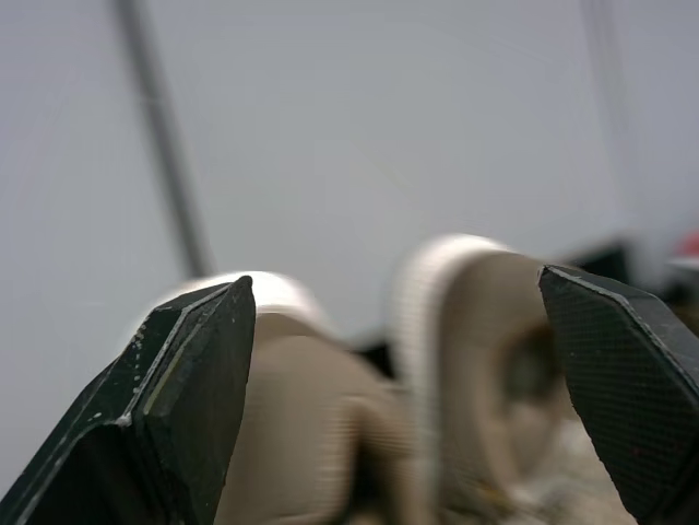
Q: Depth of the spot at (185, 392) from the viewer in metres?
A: 0.064
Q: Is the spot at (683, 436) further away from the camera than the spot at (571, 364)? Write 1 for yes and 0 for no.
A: 0
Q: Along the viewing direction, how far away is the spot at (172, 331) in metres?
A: 0.070
